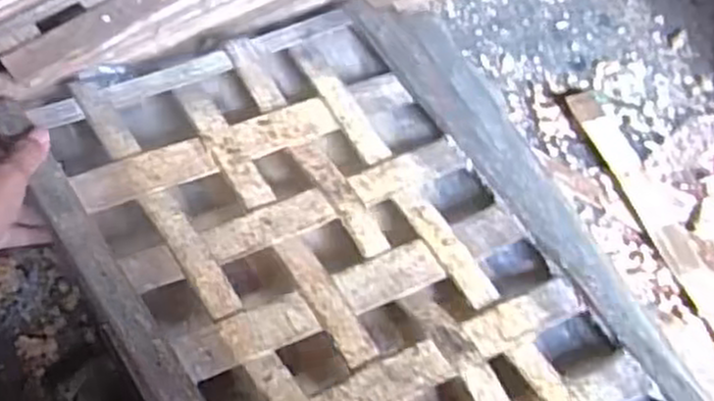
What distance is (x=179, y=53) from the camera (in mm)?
667

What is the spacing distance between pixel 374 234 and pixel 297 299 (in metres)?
0.09

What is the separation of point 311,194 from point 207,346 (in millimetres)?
150

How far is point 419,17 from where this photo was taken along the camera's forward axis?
75.4cm

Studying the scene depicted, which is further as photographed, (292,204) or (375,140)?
(375,140)

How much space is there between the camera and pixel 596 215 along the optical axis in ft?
2.43

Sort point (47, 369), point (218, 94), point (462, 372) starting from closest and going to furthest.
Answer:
1. point (462, 372)
2. point (47, 369)
3. point (218, 94)

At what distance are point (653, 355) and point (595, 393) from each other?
56 mm

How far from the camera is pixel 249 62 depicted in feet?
2.12

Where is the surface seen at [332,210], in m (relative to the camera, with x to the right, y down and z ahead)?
(-0.019, 0.008, 0.576)

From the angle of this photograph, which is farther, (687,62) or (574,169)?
(687,62)

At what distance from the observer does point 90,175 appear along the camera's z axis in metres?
0.54

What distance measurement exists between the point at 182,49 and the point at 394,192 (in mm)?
228

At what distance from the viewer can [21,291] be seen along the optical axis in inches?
24.03

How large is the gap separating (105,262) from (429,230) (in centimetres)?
24.0

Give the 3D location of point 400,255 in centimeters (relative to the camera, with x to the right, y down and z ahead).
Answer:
(3.1, 4.1, 57.4)

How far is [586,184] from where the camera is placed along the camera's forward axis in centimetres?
75.5

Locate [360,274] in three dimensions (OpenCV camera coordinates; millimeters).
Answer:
(2, 53, 554)

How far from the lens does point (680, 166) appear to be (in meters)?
0.80

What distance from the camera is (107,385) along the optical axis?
1.885ft

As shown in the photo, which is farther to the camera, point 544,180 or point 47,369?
point 544,180

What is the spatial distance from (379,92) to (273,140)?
111 mm

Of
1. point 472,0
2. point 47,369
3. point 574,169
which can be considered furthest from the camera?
point 472,0
